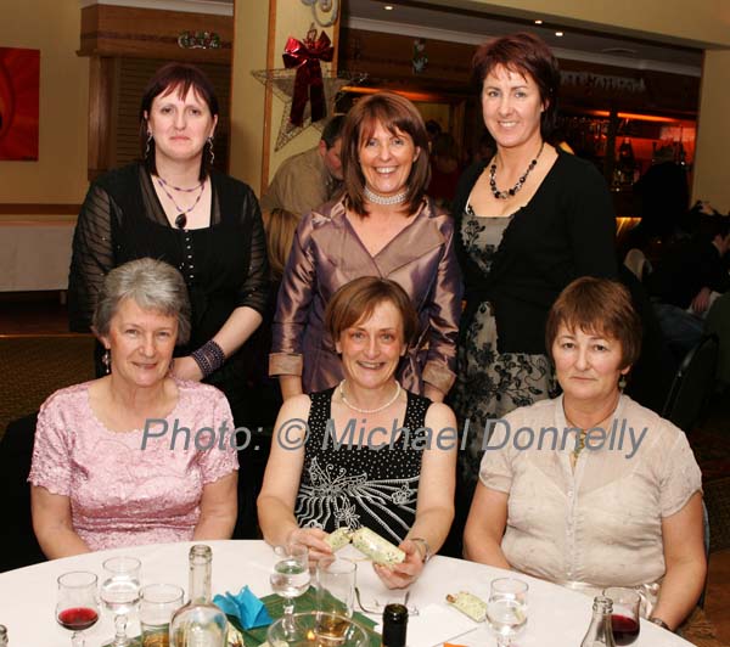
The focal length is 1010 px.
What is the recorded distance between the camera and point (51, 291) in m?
8.88

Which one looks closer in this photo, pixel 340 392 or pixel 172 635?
pixel 172 635

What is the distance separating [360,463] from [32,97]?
7803mm

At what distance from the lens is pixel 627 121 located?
11227mm

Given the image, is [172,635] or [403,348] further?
[403,348]

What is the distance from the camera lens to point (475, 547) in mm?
2369

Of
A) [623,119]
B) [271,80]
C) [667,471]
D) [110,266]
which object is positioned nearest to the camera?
[667,471]

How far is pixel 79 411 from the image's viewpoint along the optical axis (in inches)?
97.6

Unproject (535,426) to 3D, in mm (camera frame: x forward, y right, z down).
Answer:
(2430, 413, 248)

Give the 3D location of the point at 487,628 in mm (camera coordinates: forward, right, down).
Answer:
(1850, 225, 560)

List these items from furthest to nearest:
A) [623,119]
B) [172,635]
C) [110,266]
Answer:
1. [623,119]
2. [110,266]
3. [172,635]

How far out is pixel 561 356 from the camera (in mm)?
2377

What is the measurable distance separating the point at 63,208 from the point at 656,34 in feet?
17.0

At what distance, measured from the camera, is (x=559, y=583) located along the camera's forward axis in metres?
2.33

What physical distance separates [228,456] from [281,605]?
68cm

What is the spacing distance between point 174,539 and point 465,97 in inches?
318

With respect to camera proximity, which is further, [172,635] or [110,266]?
[110,266]

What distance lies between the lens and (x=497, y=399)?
2.86 metres

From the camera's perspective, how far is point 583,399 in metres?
2.36

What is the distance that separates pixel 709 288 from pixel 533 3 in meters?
2.10

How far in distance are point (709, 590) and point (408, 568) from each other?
238 cm

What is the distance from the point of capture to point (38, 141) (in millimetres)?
9367

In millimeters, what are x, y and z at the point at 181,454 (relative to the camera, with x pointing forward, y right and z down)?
(2482, -452, 323)
